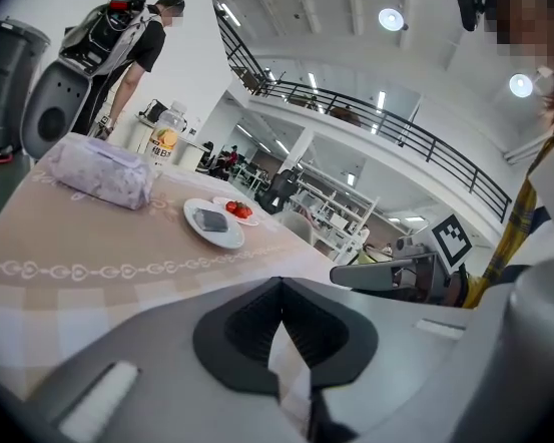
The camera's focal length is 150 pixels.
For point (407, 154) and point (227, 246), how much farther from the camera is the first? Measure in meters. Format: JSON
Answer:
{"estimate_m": 2.00}
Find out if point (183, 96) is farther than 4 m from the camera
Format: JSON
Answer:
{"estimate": false}
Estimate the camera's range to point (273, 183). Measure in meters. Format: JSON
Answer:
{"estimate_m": 2.54}
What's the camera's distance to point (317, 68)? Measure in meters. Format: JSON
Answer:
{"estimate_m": 2.93}
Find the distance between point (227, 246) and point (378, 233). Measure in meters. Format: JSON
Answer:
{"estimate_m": 5.38}
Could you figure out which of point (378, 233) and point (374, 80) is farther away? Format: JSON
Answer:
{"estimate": "point (378, 233)"}
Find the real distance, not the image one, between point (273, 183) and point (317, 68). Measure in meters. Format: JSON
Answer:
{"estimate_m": 3.81}
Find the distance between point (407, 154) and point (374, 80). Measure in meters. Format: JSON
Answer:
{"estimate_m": 2.19}
